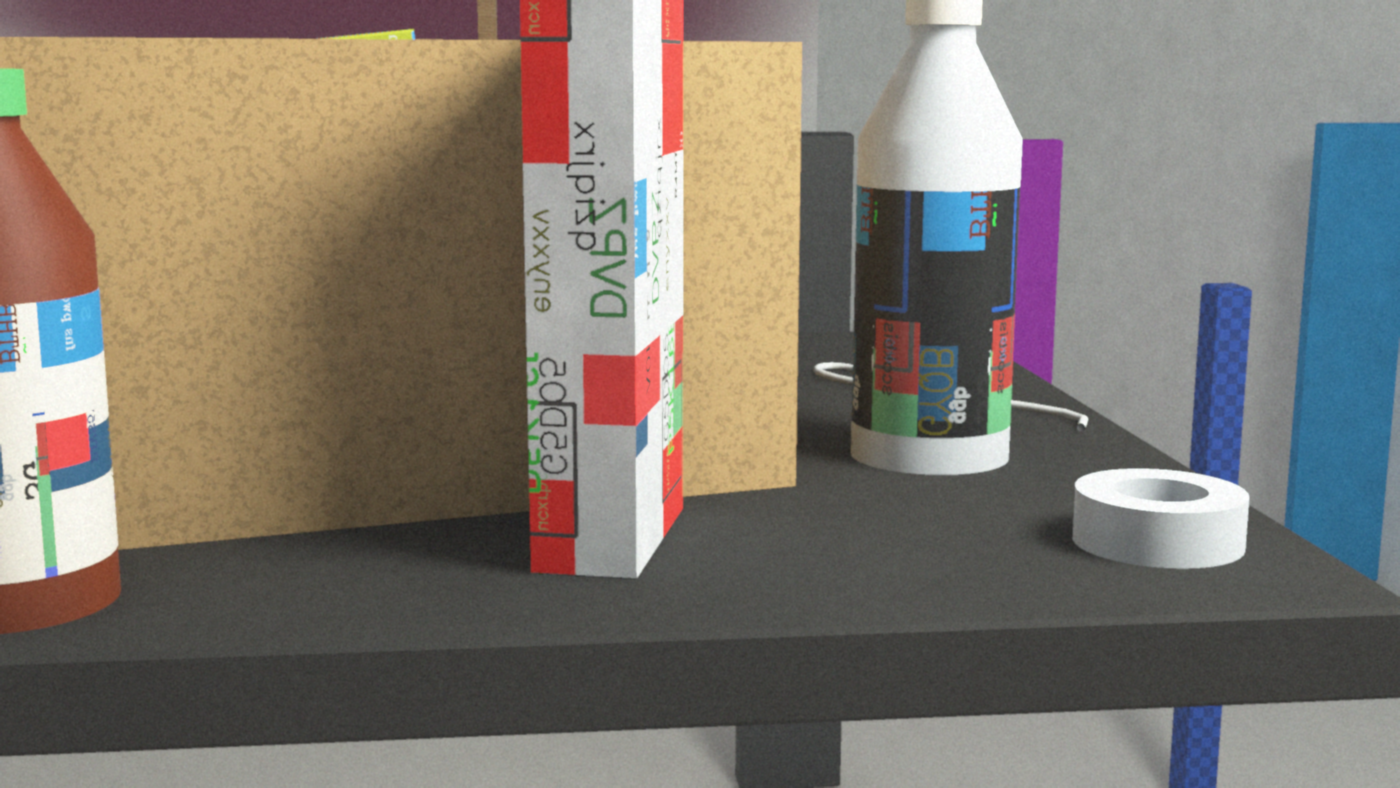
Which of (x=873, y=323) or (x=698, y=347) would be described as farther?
(x=873, y=323)

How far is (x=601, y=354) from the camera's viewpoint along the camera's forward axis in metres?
0.504

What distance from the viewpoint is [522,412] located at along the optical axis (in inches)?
23.16

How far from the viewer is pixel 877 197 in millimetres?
641

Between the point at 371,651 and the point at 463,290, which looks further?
the point at 463,290

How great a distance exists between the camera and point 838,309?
2203 millimetres

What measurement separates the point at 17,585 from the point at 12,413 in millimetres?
51

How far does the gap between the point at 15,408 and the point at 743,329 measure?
0.862 feet

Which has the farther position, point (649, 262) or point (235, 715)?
point (649, 262)

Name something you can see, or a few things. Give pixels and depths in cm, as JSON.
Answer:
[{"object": "bottle", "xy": [936, 256], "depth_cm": 63.2}]

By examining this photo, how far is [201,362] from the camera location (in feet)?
1.791

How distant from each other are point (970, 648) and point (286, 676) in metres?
0.199

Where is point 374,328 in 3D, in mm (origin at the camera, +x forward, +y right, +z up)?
(564, -114, 23)

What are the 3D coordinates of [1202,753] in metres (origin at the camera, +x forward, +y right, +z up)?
(2.242, 0.698, -0.500)

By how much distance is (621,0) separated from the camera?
0.481 metres

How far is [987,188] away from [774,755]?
179.8 cm

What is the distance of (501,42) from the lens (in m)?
0.560

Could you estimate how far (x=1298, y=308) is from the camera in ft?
11.278
